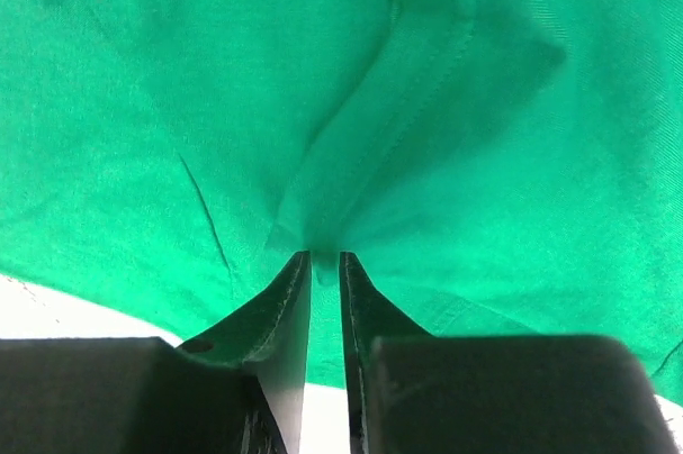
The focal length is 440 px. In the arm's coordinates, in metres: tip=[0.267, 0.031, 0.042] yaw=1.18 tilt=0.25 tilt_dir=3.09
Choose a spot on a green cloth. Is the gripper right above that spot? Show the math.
Green cloth: at (460, 108)
Going straight down, the gripper lands at: (332, 212)
Gap right in the image: about 0.042 m
Gap up in the image: about 0.044 m
Image right, in the arm's axes = (cos(yaw), sin(yaw)) = (cos(1.18), sin(1.18)) = (0.381, 0.925)
Image up, in the arm's axes = (-sin(yaw), cos(yaw)) = (-0.925, 0.381)
Move = gap right * image right + gap up * image up = 0.042 * (0.381, 0.925) + 0.044 * (-0.925, 0.381) = (-0.025, 0.056) m
Target = tip + move = (0.267, 0.031) + (-0.025, 0.056) = (0.242, 0.087) m
Length of the move = sqrt((-0.025)^2 + 0.056^2) = 0.061 m
Lined up (within 0.02 m)? 0.061 >= 0.02, so no
